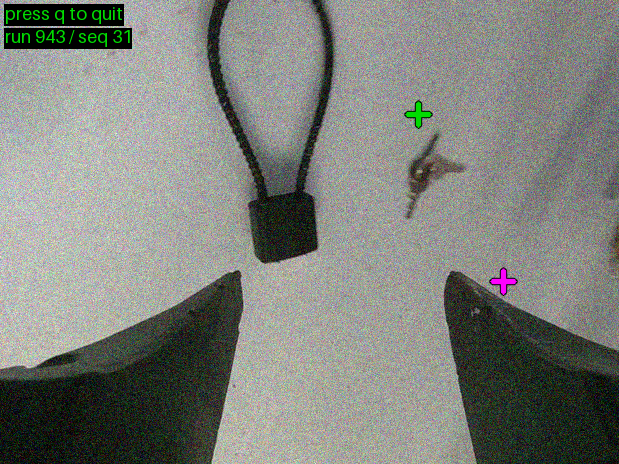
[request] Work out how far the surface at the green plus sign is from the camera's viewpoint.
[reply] 242 millimeters
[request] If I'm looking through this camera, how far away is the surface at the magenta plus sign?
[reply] 333 millimeters
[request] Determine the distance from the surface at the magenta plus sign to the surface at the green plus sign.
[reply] 173 millimeters
